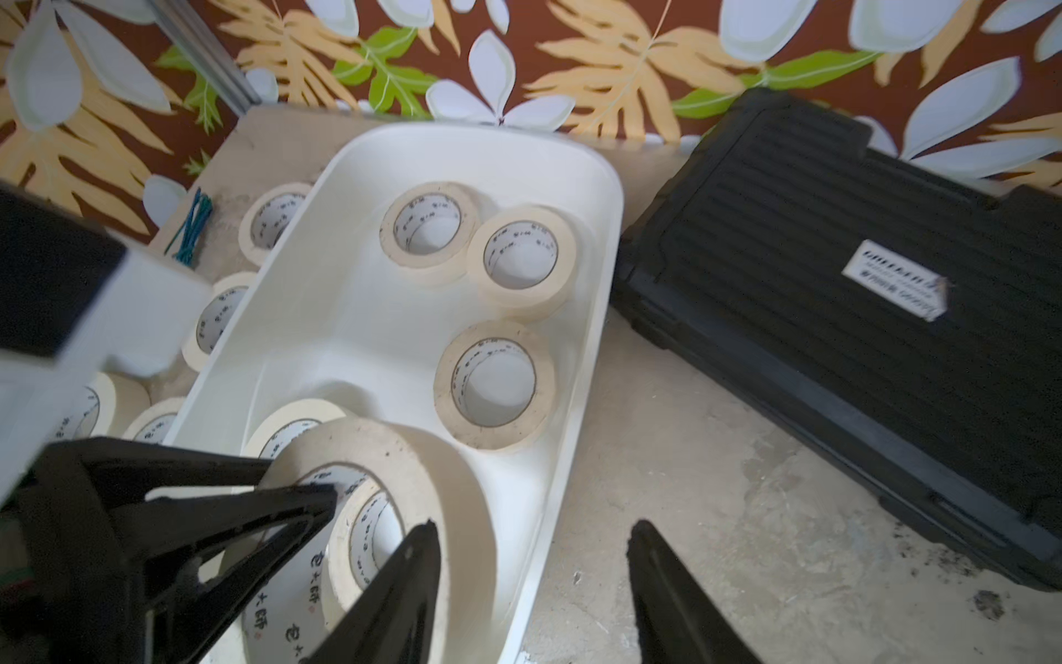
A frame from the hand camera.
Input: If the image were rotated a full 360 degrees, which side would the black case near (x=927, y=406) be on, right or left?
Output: right
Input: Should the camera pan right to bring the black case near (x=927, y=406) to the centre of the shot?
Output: yes
